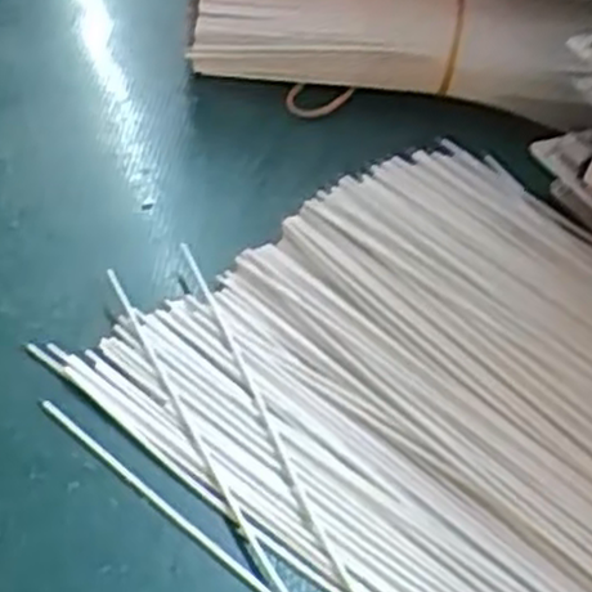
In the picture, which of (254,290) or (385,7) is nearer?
(254,290)

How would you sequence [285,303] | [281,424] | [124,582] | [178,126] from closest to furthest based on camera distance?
[124,582] → [281,424] → [285,303] → [178,126]

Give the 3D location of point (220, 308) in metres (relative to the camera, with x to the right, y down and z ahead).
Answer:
(-0.018, 0.003, 0.234)

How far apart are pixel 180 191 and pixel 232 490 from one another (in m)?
0.10

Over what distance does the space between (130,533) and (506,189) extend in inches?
5.56

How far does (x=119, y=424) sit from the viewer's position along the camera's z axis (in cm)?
20.9

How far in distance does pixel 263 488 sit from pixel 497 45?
152 mm

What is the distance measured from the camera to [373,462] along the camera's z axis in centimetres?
20.6

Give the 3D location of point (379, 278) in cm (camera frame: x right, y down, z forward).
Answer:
(1.9, -0.4, 23.2)

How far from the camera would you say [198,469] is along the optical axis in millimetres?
203

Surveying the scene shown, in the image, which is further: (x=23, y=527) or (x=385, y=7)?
(x=385, y=7)

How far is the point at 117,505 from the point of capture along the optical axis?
19.5cm

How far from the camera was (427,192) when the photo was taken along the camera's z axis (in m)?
0.25

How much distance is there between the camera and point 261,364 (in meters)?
0.22

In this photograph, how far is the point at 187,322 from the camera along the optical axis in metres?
0.23

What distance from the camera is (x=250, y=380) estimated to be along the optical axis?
219mm

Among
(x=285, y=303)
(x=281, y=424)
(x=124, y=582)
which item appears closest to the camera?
(x=124, y=582)

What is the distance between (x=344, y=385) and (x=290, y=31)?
0.406 feet

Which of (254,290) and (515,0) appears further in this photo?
(515,0)

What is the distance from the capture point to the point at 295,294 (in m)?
0.23

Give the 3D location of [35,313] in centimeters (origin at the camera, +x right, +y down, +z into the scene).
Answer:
(-6.2, 0.4, 22.9)

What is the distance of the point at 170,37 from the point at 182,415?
14.2cm

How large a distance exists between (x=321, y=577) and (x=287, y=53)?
6.46 inches
